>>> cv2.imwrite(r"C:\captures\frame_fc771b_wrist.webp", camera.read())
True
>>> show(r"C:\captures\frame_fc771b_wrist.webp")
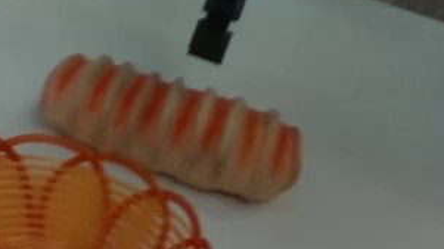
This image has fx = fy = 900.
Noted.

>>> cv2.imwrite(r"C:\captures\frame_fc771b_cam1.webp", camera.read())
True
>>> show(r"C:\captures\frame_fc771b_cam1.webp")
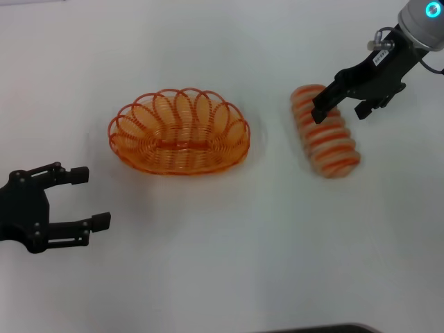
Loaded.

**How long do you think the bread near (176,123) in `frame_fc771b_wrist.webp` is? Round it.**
13 cm.

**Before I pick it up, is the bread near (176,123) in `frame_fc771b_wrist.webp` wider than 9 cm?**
Nope.

